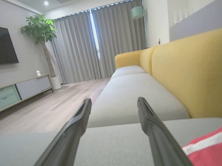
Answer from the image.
Q: how much behind point (29, 37) is point (54, 56)
(in metres)
A: 0.84
Q: Looking at this photo, what's the depth of point (202, 81) (metres)?
A: 0.49
Q: What's the z-distance of point (86, 35) from the camera (metres)?
A: 3.57
Q: Could you estimate how much farther the low cabinet seen at (6, 92) is from the camera than point (27, 153) (metres)?
A: 1.50
Q: Does the camera see point (42, 37) at a greater distance than point (49, 150)?
A: yes
Q: How far does the leafy potted plant seen at (38, 28) sit from point (42, 37) (metres)?
A: 0.25
